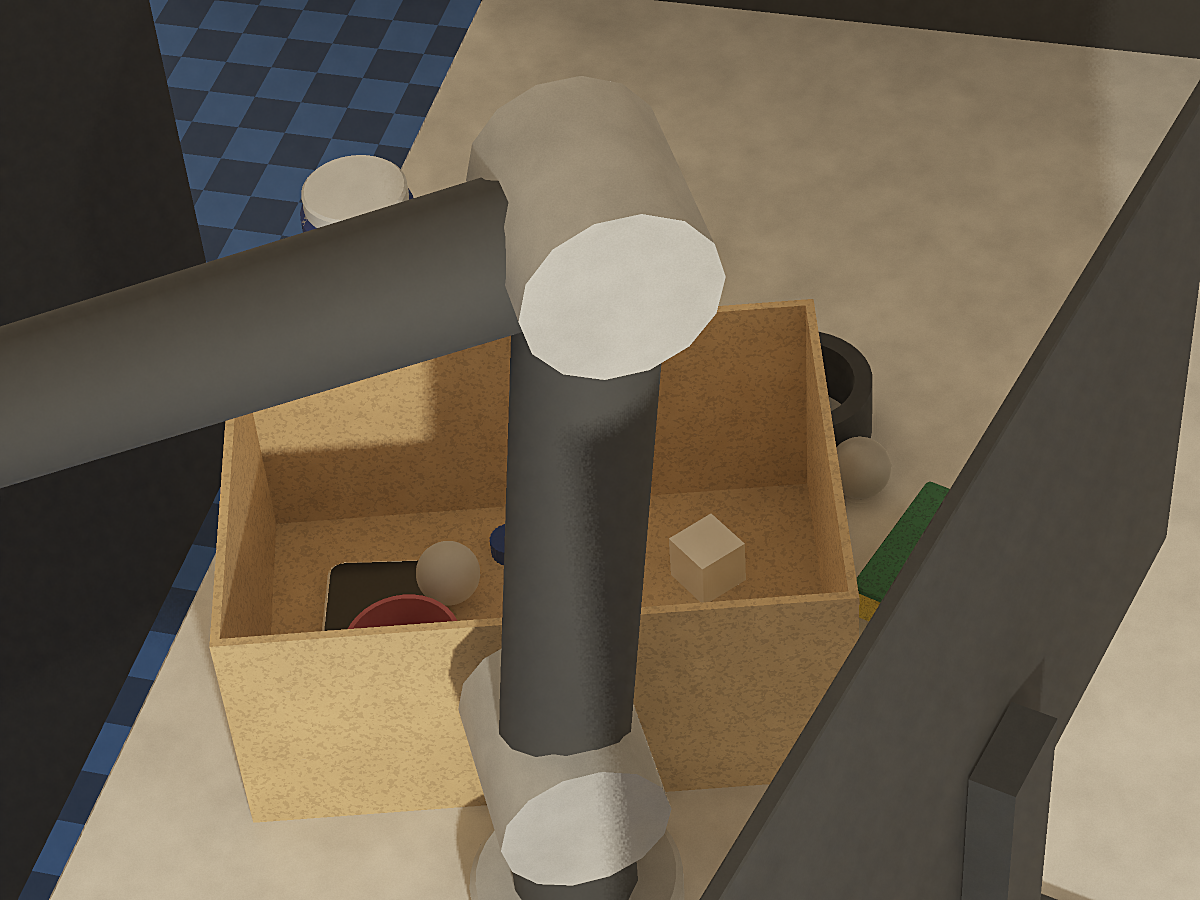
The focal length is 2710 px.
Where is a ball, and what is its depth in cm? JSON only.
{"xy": [863, 467], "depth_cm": 183.7}
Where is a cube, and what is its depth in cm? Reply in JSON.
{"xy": [707, 559], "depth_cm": 178.4}
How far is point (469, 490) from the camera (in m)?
1.865
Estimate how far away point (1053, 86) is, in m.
2.172
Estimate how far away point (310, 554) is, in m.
1.858
